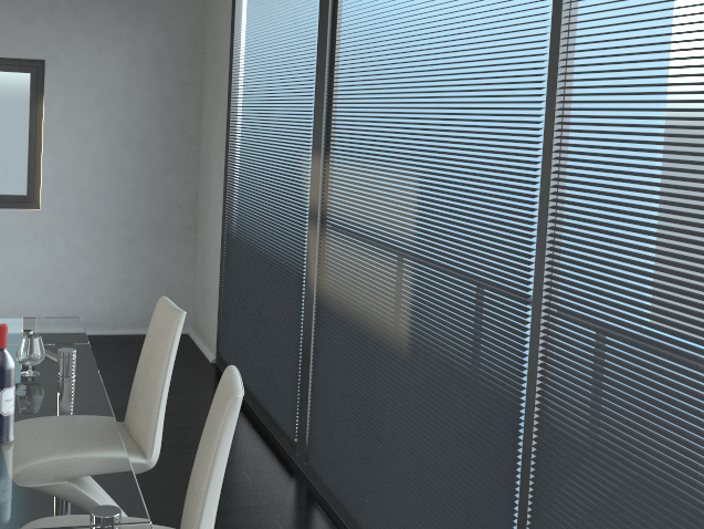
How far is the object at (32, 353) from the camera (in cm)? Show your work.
Edges: (33, 330), (29, 377)
True span ~ 16.5 cm
Apparent span = sqrt((33 - 29)**2 + (377 - 330)**2) = 47 px
Focal length ~ 980 px
Distance = focal length * true span / apparent span = 980 * 16.5 / 47 = 344.0 cm
